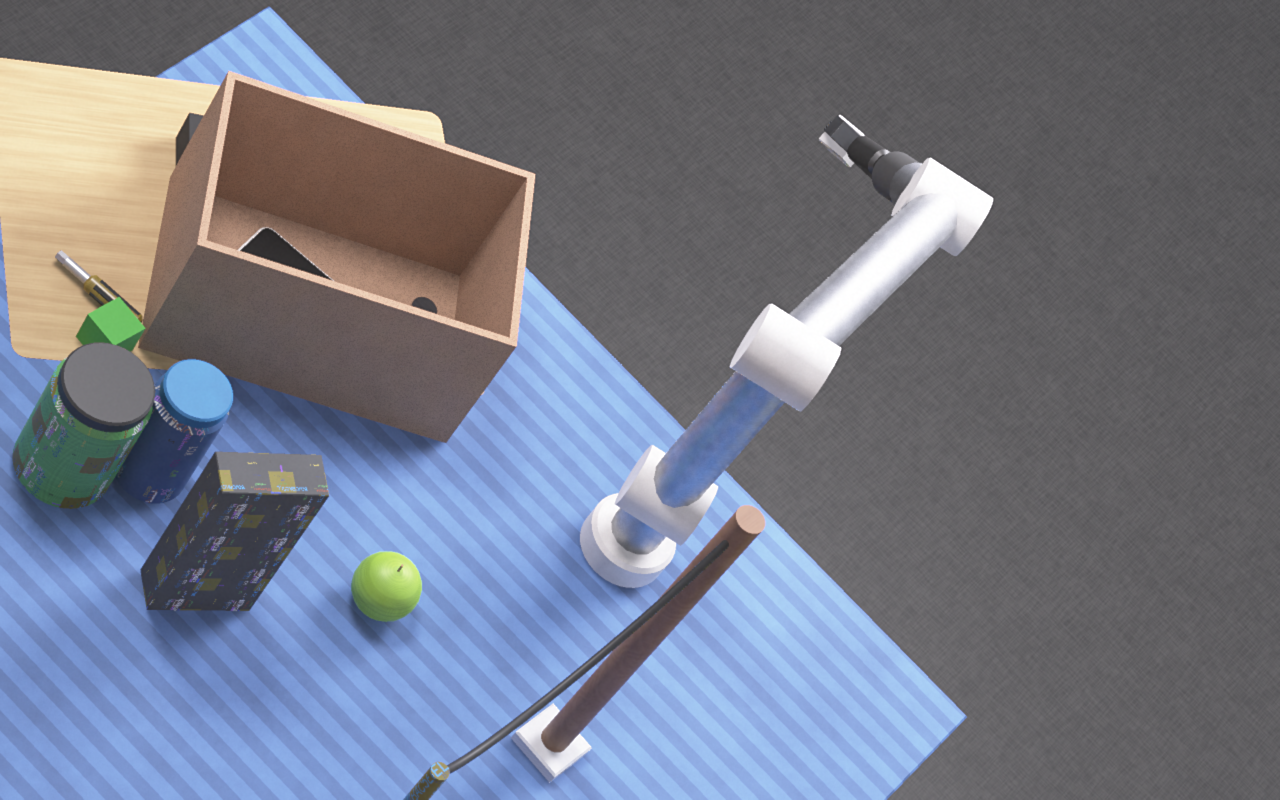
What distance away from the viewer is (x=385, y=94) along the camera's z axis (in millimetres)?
4460

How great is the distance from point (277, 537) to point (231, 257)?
0.260 meters

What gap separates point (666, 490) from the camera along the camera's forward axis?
10.197 ft

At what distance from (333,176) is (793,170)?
1572mm

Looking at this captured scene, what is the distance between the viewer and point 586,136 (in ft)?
14.992

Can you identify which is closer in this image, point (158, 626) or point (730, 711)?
point (158, 626)

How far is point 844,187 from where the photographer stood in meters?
4.721

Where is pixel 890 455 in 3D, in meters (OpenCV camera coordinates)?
(0.326, 0.072, 4.499)

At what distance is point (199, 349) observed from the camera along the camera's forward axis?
3.115 meters

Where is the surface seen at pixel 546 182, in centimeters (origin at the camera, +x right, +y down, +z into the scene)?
(-12.1, -28.3, 449.7)

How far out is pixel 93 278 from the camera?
10.222 ft

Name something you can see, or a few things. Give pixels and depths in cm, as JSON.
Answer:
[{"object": "block", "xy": [111, 326], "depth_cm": 307.2}, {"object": "jar", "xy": [84, 425], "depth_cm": 289.6}]

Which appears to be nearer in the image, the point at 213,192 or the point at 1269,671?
the point at 213,192

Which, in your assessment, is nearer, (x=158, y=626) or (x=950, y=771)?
(x=158, y=626)

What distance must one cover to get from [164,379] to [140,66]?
1.451 m

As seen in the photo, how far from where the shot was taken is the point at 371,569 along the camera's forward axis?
3038mm

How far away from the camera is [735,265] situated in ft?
14.962

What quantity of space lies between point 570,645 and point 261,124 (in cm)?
55.2
